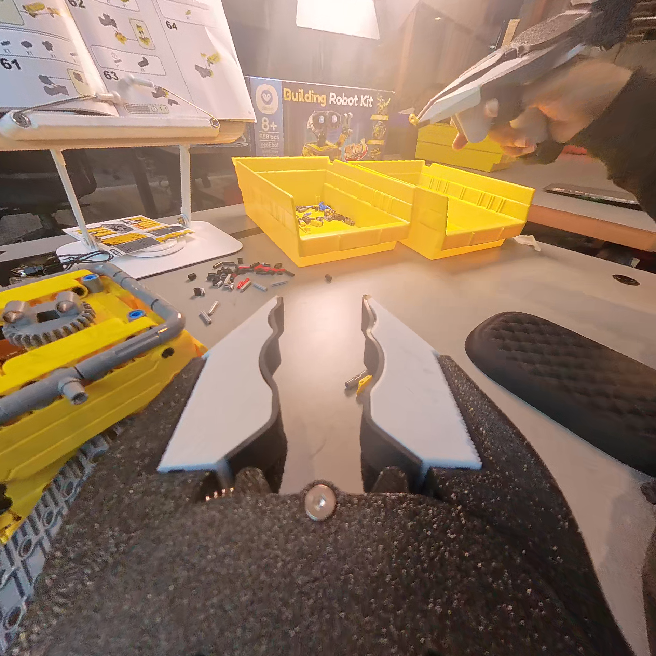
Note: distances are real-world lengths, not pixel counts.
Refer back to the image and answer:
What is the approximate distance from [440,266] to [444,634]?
0.468m

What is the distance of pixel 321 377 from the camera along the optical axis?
0.254 meters

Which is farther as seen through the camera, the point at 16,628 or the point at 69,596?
the point at 16,628

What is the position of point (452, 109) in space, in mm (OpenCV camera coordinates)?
(135, -236, 296)

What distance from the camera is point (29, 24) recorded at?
9.42 inches

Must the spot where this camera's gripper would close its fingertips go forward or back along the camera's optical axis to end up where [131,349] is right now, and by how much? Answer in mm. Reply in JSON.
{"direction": "back", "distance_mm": 44}

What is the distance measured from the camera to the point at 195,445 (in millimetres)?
66

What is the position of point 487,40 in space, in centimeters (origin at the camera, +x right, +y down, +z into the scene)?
(38.0, -68.4, 65.5)

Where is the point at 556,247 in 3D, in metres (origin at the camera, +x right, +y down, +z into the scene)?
(0.458, -0.161, 0.551)

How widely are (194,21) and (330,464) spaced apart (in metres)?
0.535

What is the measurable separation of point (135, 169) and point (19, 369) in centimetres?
201.5

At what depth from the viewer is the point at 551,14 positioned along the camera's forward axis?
2.220 ft

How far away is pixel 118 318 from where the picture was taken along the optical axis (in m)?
0.132

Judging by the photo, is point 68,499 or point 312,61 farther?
point 312,61

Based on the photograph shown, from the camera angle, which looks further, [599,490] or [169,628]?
[599,490]

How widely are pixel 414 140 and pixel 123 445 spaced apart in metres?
1.036

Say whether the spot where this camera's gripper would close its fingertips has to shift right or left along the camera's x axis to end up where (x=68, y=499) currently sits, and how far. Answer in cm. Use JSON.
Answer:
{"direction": "left", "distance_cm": 10.0}

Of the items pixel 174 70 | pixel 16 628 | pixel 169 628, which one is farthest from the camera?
pixel 174 70

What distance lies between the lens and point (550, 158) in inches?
13.34

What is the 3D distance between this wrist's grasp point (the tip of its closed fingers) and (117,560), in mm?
124

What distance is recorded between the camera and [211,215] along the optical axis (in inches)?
22.47

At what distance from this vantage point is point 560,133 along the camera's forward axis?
0.310 meters

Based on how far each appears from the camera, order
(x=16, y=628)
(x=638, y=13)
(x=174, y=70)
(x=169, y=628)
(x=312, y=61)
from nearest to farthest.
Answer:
(x=169, y=628)
(x=16, y=628)
(x=174, y=70)
(x=312, y=61)
(x=638, y=13)

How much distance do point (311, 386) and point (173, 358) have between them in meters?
0.136

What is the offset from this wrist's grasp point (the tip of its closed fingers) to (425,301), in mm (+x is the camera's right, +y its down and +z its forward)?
(130, -21, 213)

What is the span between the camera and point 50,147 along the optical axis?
0.272 metres

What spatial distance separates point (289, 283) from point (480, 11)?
0.780 meters
